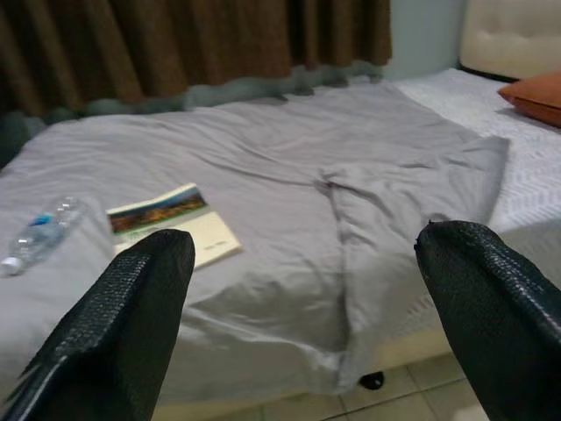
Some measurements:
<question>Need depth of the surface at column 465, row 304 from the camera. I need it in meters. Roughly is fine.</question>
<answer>About 0.08 meters.</answer>
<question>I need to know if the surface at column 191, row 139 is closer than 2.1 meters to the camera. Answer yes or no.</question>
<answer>Yes.</answer>
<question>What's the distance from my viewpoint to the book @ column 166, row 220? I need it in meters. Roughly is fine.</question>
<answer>About 0.72 meters.</answer>
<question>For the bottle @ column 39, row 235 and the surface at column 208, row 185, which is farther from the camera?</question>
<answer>The surface at column 208, row 185.</answer>
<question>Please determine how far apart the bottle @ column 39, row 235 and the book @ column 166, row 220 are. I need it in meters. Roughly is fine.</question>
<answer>About 0.23 meters.</answer>
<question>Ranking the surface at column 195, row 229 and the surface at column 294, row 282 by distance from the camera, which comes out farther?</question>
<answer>The surface at column 195, row 229.</answer>
